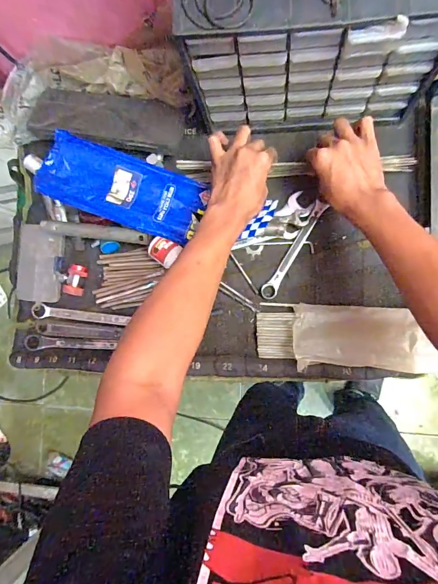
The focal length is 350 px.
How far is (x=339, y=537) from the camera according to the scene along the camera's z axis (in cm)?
23.5

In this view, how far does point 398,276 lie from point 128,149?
42.9 centimetres

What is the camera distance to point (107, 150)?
54.0cm

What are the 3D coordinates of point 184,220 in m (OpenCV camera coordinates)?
(-0.052, -0.109, 0.525)

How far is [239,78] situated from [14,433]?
1465mm

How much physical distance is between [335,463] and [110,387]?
236mm

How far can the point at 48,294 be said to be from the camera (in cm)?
57.6

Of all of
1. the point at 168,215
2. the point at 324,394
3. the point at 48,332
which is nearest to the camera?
the point at 168,215

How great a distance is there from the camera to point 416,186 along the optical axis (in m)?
0.523

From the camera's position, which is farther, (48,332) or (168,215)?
(48,332)

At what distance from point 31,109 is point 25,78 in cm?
5.2

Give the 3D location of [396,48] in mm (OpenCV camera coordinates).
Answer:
(193, -265, 378)

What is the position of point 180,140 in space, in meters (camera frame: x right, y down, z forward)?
(-0.062, -0.245, 0.559)

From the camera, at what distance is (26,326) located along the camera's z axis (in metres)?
0.576

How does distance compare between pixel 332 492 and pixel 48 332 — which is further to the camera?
pixel 48 332

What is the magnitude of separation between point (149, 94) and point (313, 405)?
1.124 m

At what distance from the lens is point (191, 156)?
0.573 meters

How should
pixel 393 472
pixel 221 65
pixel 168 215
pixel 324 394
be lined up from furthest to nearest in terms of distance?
1. pixel 324 394
2. pixel 168 215
3. pixel 221 65
4. pixel 393 472

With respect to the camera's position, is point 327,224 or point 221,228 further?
point 327,224

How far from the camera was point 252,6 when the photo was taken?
0.351 metres

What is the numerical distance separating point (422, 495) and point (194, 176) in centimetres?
47.4

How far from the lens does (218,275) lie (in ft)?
1.352

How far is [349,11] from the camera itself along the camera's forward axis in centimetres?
33.9
